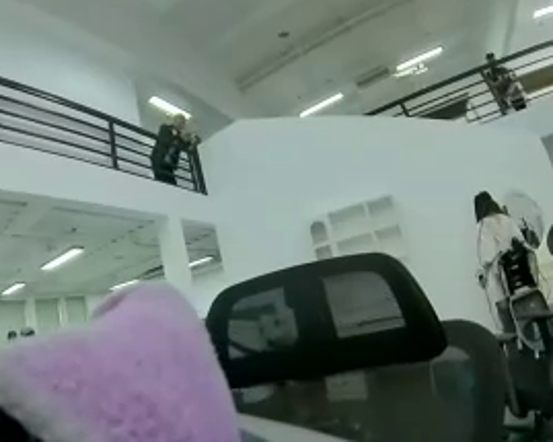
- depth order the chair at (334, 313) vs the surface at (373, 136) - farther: the surface at (373, 136)
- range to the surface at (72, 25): 2.95 metres
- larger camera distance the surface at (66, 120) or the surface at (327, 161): the surface at (327, 161)
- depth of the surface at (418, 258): 2.92 metres
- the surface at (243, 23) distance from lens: 5.22 metres
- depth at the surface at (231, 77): 6.34 metres
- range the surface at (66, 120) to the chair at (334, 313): 3.37 metres
